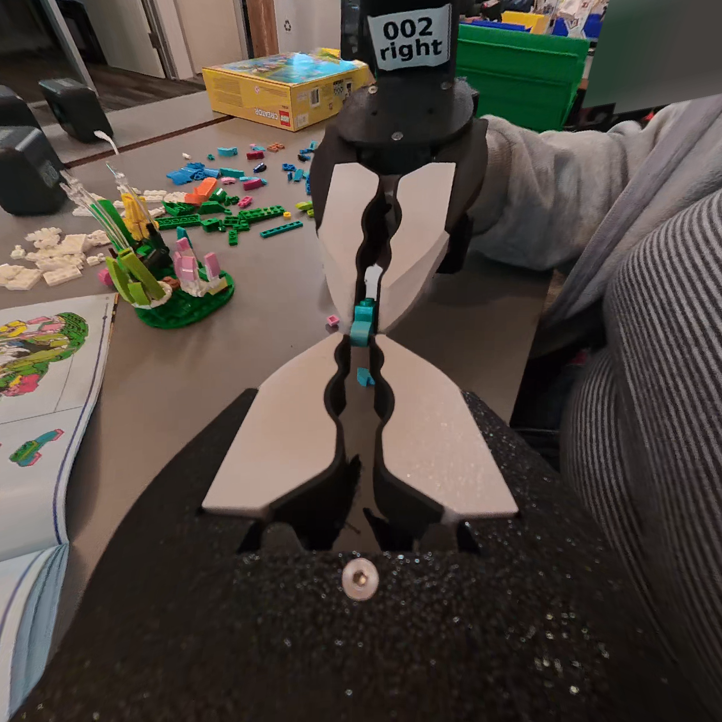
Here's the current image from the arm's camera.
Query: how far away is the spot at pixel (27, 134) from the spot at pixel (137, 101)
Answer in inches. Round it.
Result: Around 152 in.
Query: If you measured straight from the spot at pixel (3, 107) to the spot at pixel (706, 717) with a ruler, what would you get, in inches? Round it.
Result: Around 30 in.
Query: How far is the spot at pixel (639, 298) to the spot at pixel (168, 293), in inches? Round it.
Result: Around 12 in.
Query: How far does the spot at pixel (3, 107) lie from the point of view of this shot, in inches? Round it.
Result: Around 15 in.
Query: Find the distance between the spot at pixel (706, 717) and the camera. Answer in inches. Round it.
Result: Around 5 in.
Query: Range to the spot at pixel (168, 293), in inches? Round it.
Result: Around 9 in.
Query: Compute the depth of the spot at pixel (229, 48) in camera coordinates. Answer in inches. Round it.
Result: Around 151 in.
